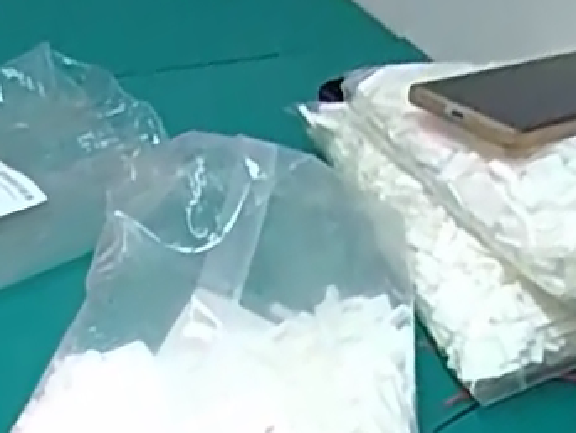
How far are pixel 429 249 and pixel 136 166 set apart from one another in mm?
168

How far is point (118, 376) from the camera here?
45.4 cm

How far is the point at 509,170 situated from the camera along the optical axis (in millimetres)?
521

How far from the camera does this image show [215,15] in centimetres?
103.7

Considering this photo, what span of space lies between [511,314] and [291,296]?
0.113 metres

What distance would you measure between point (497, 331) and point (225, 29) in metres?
0.627

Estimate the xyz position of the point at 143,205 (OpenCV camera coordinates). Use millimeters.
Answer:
(-71, -5, 475)

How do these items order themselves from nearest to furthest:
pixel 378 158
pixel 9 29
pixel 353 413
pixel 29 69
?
1. pixel 353 413
2. pixel 378 158
3. pixel 29 69
4. pixel 9 29

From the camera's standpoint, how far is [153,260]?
462 millimetres

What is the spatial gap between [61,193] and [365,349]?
23.4 cm

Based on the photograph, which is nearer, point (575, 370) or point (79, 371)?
point (79, 371)

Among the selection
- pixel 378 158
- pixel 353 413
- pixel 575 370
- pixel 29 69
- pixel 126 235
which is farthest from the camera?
pixel 29 69

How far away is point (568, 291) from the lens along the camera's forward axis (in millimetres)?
479

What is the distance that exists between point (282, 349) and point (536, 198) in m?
0.147

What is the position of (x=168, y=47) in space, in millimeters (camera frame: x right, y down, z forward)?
(-126, -178, 1025)

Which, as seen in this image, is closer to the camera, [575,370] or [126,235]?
[126,235]

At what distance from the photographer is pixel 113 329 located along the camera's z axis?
0.469m

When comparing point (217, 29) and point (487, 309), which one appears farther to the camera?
point (217, 29)

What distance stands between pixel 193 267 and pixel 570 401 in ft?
0.697

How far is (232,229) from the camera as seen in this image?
1.520 ft

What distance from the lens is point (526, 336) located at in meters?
0.504

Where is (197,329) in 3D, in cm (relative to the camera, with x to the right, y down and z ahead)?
(-3.9, 4.9, 42.1)

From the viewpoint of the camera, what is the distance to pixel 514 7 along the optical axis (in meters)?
1.806
